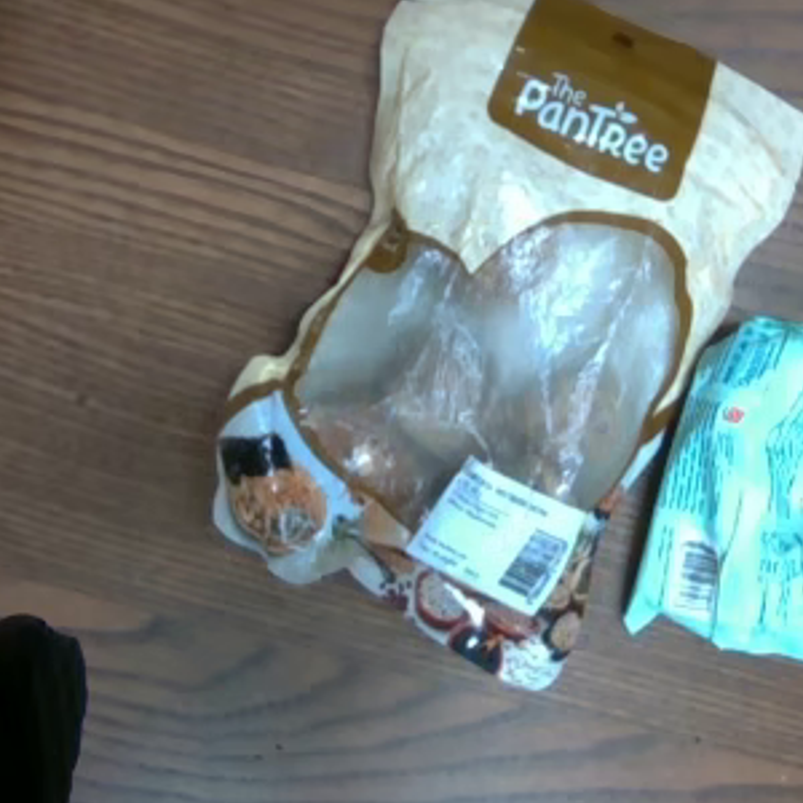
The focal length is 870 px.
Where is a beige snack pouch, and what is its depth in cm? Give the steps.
Location: (584, 161)
Opposite edges: (367, 588), (628, 24)
Span in pixels = sqrt((628 - 367)^2 + (588 - 24)^2) = 621 px
True span: about 21.1 cm
Depth = focal length * true span / span in pixels = 870 * 21.1 / 621 = 29.6 cm
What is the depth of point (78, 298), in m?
0.299
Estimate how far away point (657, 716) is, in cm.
31.5
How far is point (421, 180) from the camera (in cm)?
27.5
